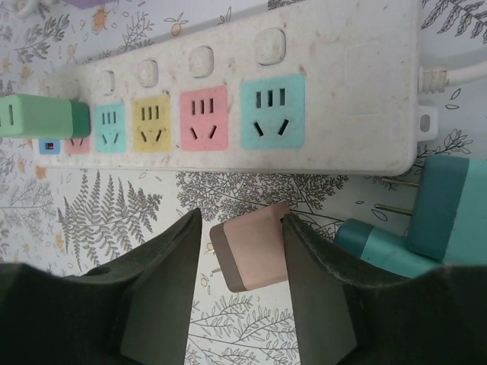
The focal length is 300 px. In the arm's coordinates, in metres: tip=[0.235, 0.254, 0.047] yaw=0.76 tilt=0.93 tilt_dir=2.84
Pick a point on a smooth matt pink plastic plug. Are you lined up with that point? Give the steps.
Smooth matt pink plastic plug: pixel (251, 246)
Spot straight below the gripper: (255, 215)
Offset right in the image ≈ -0.001 m
Offset up in the image ≈ -0.017 m
Image right, in the arm's axes = (cos(yaw), sin(yaw)) = (cos(0.76), sin(0.76)) = (0.725, 0.689)
Image up, in the arm's axes = (-sin(yaw), cos(yaw)) = (-0.689, 0.725)
Move = offset right × image right + offset up × image up = -0.001 × (0.725, 0.689) + (-0.017) × (-0.689, 0.725) = (0.011, -0.013) m
New position = tip + move = (0.235, 0.254) + (0.011, -0.013) = (0.246, 0.241) m
Length of the move = √(0.011² + (-0.013)²) = 0.017 m
Lined up (within 0.02 m)? 0.017 < 0.02, so yes
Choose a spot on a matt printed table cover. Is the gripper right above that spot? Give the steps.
Matt printed table cover: pixel (115, 214)
Spot straight below the gripper: (255, 215)
Offset right in the image ≈ -0.156 m
Offset up in the image ≈ -0.022 m
Image right, in the arm's axes = (cos(yaw), sin(yaw)) = (cos(0.76), sin(0.76)) = (0.725, 0.689)
Image up, in the arm's axes = (-sin(yaw), cos(yaw)) = (-0.689, 0.725)
Move = offset right × image right + offset up × image up = -0.156 × (0.725, 0.689) + (-0.022) × (-0.689, 0.725) = (-0.098, -0.123) m
New position = tip + move = (0.235, 0.254) + (-0.098, -0.123) = (0.137, 0.131) m
Length of the move = √((-0.098)² + (-0.123)²) = 0.157 m
Lined up (within 0.02 m)? 0.157 ≥ 0.02, so no
